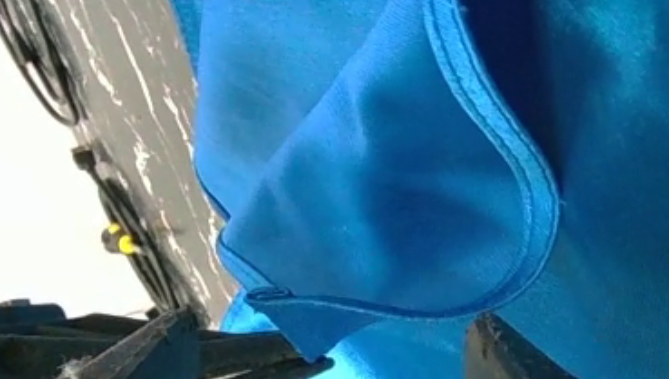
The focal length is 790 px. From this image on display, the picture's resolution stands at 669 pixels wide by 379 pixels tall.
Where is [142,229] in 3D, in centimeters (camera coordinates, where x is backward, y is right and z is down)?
(-60.8, -14.7, 3.1)

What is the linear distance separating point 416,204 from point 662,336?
2.43 inches

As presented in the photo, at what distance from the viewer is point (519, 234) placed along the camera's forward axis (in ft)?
0.490

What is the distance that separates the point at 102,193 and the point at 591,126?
22.80 inches

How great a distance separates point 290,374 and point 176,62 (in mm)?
166

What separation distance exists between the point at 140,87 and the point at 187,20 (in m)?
0.135

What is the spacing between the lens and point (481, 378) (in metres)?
0.121

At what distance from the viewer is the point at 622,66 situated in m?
0.108

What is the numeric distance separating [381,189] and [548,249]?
0.153 feet

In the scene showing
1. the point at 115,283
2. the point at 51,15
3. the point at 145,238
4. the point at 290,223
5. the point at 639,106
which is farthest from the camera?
the point at 115,283

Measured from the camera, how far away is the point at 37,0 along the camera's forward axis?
0.535 m

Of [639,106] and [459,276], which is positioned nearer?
[639,106]

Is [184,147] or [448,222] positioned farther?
[184,147]

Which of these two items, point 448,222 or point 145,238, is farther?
point 145,238

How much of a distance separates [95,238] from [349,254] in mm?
605

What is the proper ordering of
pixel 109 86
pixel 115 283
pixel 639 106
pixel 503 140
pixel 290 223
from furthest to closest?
pixel 115 283 → pixel 109 86 → pixel 290 223 → pixel 503 140 → pixel 639 106

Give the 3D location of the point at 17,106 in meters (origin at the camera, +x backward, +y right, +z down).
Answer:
(-0.701, -0.276, -0.072)

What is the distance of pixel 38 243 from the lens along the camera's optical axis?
736mm

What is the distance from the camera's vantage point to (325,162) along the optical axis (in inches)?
7.46

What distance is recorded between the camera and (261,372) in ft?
0.663

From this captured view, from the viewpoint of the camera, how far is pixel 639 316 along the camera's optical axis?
5.12 inches

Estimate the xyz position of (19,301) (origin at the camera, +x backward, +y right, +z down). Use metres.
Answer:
(-0.230, -0.091, 0.033)

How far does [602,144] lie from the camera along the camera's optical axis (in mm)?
118
